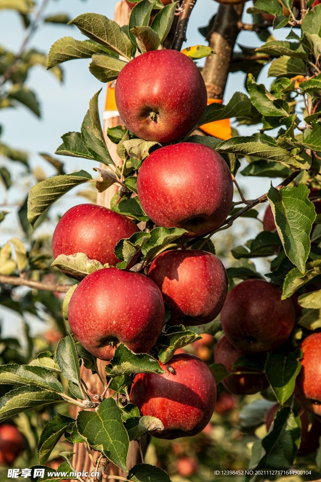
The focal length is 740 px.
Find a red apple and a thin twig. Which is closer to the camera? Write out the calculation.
Red apple: at (186, 187), depth ~ 59.9 cm
Thin twig: at (244, 211), depth ~ 69.6 cm
Compare the depths: 59.9 < 69.6
Answer: red apple
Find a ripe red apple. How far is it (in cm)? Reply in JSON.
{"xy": [116, 312], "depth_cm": 57.3}
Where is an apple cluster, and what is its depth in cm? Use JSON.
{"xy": [171, 273], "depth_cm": 63.0}
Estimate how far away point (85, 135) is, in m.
0.67
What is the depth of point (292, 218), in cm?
63.7
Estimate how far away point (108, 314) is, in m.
0.57
